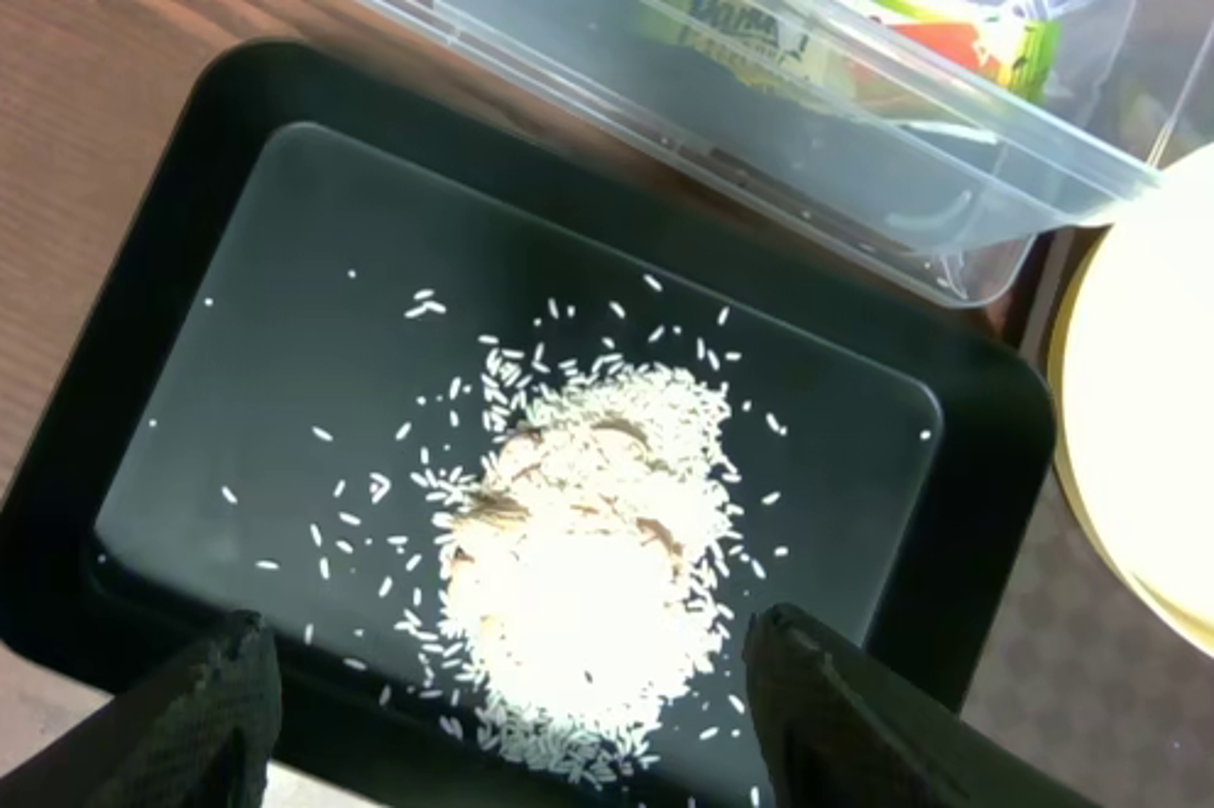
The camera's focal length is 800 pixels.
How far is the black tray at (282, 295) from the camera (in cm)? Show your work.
Real span ≈ 28.9 cm
Edge pixels: (90, 320), (963, 692)
Span in the image = √((963 - 90)² + (692 - 320)²) = 949 px
Distance from the camera = focal length × real span / span in the image = 800 × 28.9 / 949 = 24.4 cm
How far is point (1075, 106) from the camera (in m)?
0.267
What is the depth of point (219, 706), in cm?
8.0
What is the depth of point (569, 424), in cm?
25.7
